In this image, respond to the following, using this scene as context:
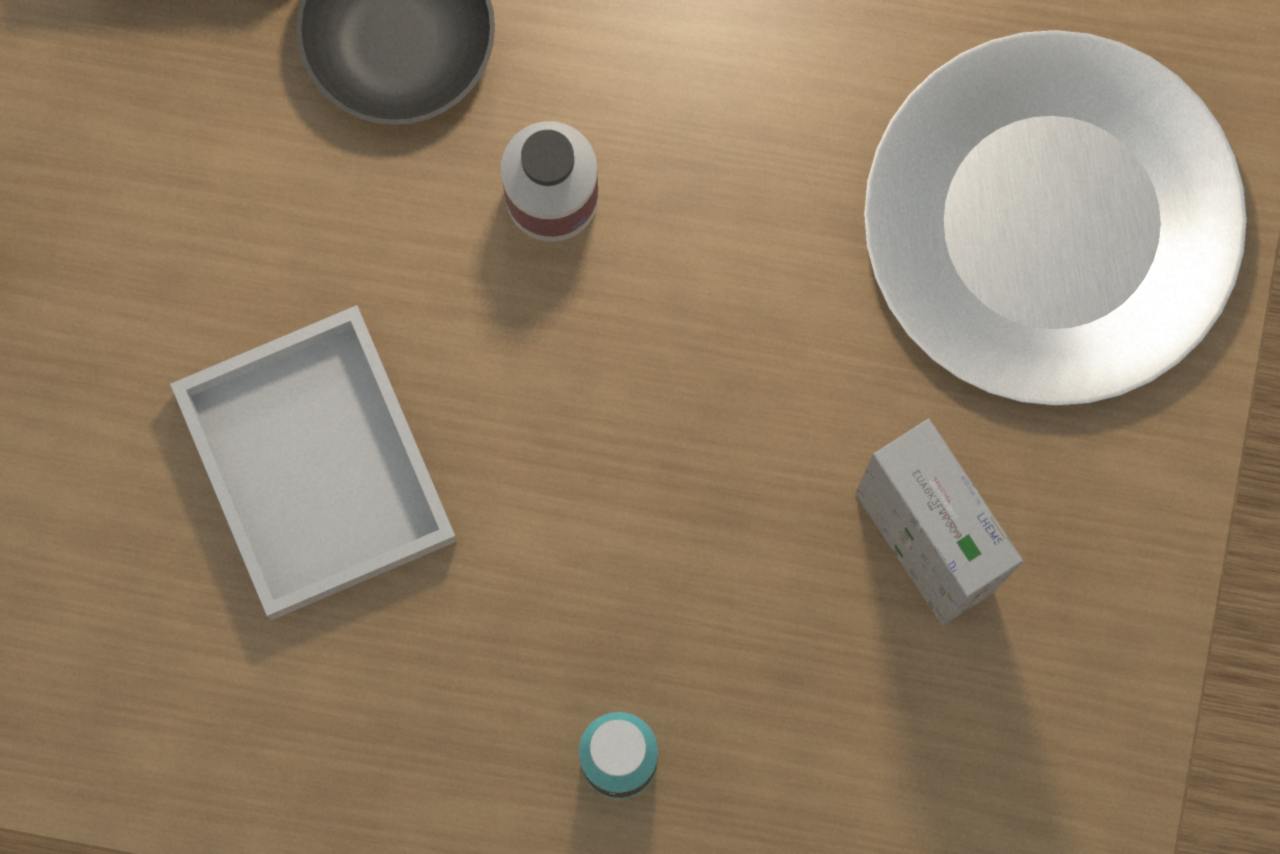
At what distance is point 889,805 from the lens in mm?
2181

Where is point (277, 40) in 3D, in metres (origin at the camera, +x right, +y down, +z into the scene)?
(-0.216, -0.230, 2.245)

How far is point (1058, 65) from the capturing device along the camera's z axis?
2.228m

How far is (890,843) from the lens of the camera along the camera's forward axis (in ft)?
7.145

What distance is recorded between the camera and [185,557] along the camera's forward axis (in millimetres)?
2201

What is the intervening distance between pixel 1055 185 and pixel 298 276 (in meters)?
0.450

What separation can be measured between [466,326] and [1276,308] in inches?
35.92

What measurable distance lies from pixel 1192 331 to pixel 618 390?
0.337 m

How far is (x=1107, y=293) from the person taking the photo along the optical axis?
221.9 centimetres

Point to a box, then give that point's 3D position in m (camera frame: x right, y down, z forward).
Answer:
[936,522], at (0.160, 0.051, 2.032)

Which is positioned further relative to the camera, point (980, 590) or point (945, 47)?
point (945, 47)

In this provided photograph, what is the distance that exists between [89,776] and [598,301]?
0.405m

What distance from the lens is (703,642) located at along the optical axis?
219.4 cm

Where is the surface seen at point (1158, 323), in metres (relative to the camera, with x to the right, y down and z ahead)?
(0.304, -0.061, 2.208)

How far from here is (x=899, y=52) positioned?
7.362ft

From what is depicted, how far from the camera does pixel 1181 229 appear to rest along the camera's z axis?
222.0 cm

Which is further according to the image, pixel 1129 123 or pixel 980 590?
pixel 1129 123

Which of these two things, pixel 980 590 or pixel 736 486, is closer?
pixel 980 590
